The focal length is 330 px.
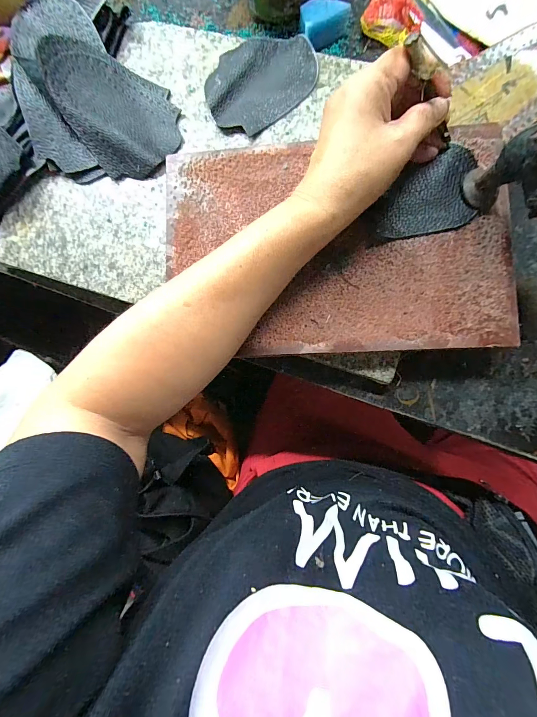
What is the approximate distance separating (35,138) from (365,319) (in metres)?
0.349

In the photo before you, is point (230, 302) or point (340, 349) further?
point (340, 349)

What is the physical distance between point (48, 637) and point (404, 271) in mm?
295

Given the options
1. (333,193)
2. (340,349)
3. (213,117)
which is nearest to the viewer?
(333,193)

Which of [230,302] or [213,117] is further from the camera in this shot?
[213,117]

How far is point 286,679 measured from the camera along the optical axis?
0.155 metres

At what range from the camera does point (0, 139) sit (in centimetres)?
31.4

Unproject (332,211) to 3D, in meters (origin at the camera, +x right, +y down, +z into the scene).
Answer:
(0.042, -0.097, 0.216)

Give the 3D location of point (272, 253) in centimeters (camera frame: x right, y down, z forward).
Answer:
(0.3, -7.0, 21.9)

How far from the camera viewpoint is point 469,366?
287 mm

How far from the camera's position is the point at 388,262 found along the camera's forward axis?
263 mm

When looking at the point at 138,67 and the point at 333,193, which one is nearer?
the point at 333,193

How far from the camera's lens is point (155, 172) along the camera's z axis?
12.29 inches

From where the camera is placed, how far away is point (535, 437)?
0.277 m

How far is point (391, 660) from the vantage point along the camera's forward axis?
0.159m

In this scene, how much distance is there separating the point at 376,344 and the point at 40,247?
333 mm

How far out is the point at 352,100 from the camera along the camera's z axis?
0.205 m

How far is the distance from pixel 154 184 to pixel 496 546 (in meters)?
0.488

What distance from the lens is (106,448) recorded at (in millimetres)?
198

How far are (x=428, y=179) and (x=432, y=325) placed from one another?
11.6 centimetres

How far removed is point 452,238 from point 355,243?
0.248 ft

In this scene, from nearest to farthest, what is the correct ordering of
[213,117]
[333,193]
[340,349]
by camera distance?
[333,193]
[340,349]
[213,117]

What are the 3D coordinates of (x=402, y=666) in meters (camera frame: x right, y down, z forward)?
(0.064, 0.146, 0.155)
